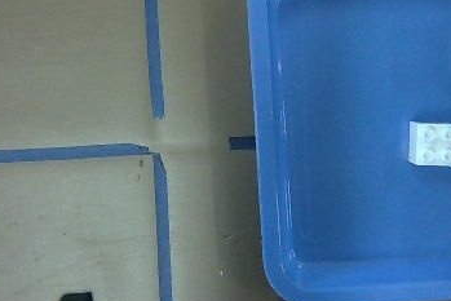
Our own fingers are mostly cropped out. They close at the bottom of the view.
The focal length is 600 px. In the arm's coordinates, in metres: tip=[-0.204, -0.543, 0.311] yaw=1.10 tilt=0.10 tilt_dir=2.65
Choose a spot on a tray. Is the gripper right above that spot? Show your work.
Tray: at (376, 40)
Where the gripper would land: (250, 153)
Error right in the picture ≈ 0.101 m
Error up in the picture ≈ 0.090 m
Picture right, in the arm's axes = (cos(yaw), sin(yaw)) = (cos(1.10), sin(1.10)) = (0.454, 0.891)
Picture up, in the arm's axes = (-sin(yaw), cos(yaw)) = (-0.891, 0.454)
Move = error right × picture right + error up × picture up = 0.101 × (0.454, 0.891) + 0.090 × (-0.891, 0.454) = (-0.034, 0.131) m
New position = tip + move = (-0.204, -0.543) + (-0.034, 0.131) = (-0.238, -0.412) m
Length of the move = √((-0.034)² + 0.131²) = 0.135 m
Lined up (within 0.02 m)? 0.135 ≥ 0.02, so no
